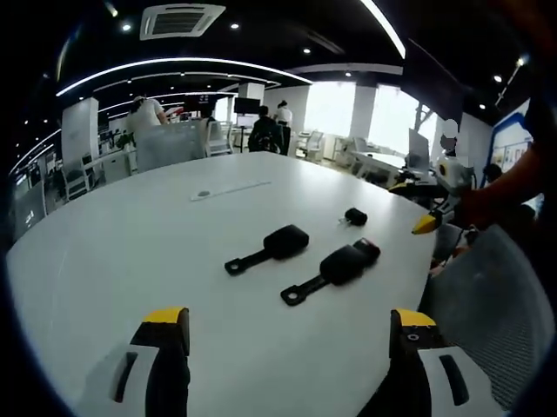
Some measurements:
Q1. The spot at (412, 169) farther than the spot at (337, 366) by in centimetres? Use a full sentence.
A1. How much farther the spot at (412, 169) is than the spot at (337, 366) from the camera: 62.6 cm.

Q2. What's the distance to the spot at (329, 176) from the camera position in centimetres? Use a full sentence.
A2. Relative to the camera, the spot at (329, 176) sits at a depth of 80.8 cm.

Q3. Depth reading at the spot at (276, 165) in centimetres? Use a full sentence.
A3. The spot at (276, 165) sits 90.1 cm from the camera.

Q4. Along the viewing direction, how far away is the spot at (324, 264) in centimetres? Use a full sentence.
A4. The z-distance from the camera to the spot at (324, 264) is 28.9 cm.

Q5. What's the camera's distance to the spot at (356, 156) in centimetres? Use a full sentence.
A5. Relative to the camera, the spot at (356, 156) sits at a depth of 204.5 cm.

